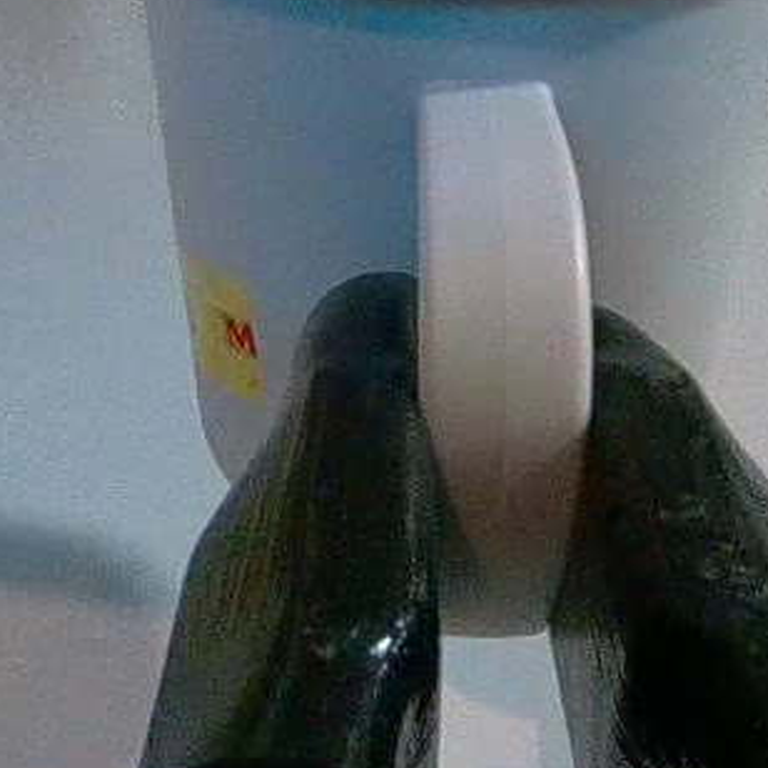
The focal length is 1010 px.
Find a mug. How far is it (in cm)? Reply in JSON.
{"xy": [477, 68], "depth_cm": 9.3}
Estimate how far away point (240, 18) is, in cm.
10.0
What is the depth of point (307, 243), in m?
0.110
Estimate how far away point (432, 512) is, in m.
0.064
